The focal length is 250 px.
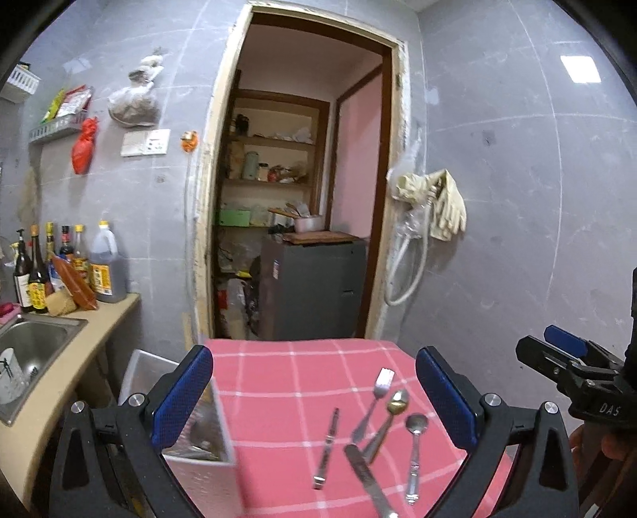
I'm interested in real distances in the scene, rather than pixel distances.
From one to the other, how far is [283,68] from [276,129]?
0.588m

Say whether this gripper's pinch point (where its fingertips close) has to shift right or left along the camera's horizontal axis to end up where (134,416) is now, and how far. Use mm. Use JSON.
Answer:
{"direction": "left", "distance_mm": 57}

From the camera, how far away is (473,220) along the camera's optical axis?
0.673 meters

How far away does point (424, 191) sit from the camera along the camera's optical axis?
75.7cm

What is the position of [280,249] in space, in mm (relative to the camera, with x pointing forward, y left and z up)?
(1241, 177, 140)

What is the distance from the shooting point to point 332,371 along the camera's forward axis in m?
0.444

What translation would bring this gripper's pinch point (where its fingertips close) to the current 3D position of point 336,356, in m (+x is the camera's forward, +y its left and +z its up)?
(0.355, -0.045, -0.128)

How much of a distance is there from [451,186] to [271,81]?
5.962ft

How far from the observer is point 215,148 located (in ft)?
2.161

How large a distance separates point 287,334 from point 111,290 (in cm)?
95.1

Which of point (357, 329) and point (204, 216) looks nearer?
point (204, 216)

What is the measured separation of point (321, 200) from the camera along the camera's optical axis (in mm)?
1992

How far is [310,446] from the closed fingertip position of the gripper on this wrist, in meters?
0.249

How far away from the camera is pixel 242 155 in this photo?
1.789 metres

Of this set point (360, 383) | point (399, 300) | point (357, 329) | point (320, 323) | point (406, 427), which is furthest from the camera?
point (320, 323)

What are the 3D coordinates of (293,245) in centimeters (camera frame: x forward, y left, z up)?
(120.9, 10.6, 15.6)

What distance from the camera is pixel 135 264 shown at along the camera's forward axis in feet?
2.120

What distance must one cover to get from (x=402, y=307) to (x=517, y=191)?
674mm

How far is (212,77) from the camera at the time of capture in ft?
1.824

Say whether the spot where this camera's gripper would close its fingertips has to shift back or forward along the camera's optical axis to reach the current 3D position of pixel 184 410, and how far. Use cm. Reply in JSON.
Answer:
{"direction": "back", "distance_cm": 5.7}

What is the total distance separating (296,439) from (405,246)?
28.06 inches

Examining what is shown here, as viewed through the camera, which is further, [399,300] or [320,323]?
[320,323]

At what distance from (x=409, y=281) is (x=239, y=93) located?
1902mm

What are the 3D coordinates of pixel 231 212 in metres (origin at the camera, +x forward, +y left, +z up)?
(1.759, 0.640, 0.491)

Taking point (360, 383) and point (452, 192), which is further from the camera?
point (452, 192)

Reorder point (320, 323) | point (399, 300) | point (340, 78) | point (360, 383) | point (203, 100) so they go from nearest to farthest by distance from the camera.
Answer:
point (360, 383) → point (203, 100) → point (399, 300) → point (320, 323) → point (340, 78)

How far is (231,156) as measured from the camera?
1744mm
